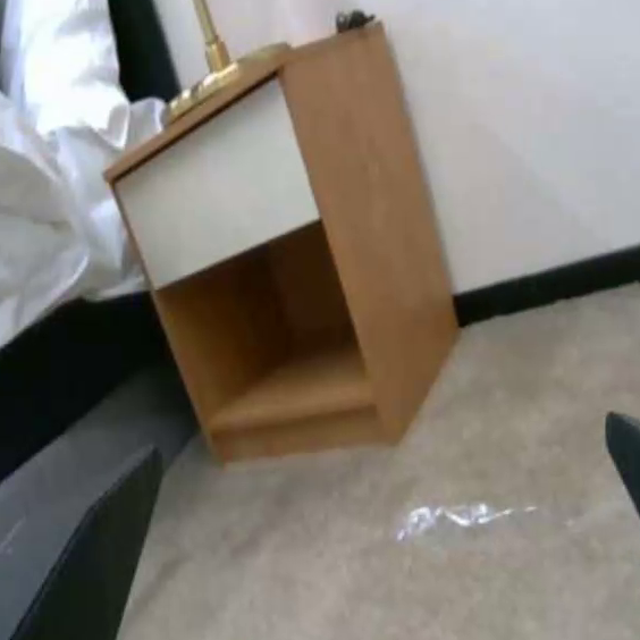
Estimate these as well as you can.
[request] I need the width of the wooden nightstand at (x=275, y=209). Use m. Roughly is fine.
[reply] 0.49 meters
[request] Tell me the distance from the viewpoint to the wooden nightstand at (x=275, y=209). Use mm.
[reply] 770 millimeters
